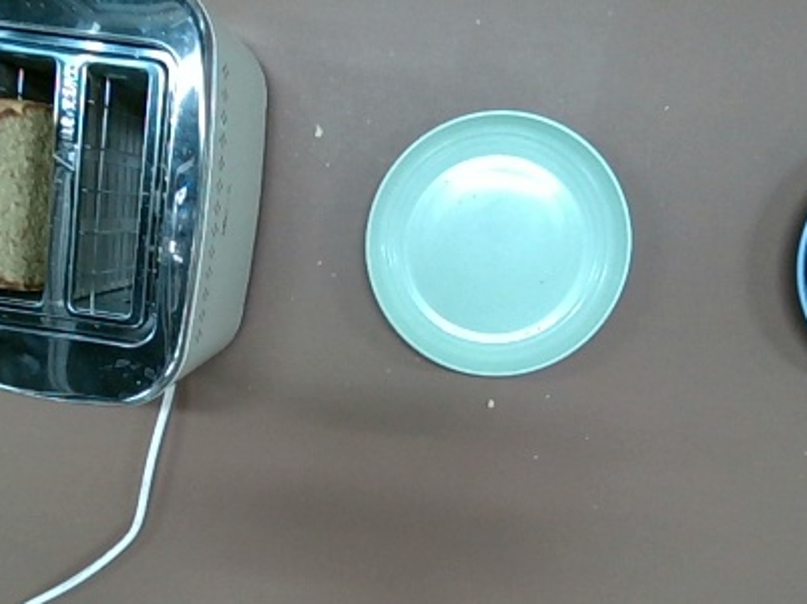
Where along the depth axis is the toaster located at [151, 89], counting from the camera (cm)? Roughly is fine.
42 cm
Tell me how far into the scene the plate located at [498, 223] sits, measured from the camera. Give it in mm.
599 mm
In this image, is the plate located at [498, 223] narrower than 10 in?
yes
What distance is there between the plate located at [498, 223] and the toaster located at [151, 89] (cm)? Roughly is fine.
28 cm
